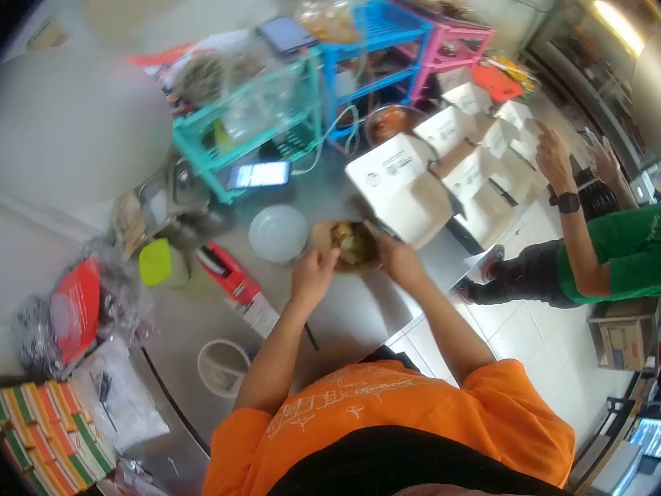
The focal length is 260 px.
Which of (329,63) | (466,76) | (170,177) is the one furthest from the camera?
(466,76)

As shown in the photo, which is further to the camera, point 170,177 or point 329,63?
point 170,177

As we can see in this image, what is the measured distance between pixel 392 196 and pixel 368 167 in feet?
0.286

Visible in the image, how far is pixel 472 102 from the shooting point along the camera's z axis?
24.74 inches

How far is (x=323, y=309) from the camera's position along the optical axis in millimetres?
569

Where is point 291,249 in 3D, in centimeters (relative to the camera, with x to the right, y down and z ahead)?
(-8.8, 0.3, 56.8)

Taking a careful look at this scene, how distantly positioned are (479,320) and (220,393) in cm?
203.1

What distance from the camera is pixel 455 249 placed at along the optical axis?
608mm

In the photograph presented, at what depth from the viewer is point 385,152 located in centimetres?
56.4

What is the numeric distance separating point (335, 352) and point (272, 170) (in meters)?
0.459

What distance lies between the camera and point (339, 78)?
0.425 m

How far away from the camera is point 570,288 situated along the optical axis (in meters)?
0.511

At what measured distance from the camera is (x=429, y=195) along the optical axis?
63.7 cm

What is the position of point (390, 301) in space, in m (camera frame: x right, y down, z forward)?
(0.136, 0.123, 0.564)

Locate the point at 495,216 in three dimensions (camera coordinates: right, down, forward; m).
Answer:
(0.445, -0.088, 0.584)

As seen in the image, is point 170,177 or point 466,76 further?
point 466,76

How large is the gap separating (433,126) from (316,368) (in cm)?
65.9

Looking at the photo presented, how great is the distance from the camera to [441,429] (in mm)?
179

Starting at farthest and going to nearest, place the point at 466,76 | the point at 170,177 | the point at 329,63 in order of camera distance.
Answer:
the point at 466,76
the point at 170,177
the point at 329,63

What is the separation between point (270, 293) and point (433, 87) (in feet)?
2.674

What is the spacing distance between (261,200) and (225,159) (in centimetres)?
22.7

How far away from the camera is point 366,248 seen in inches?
21.46
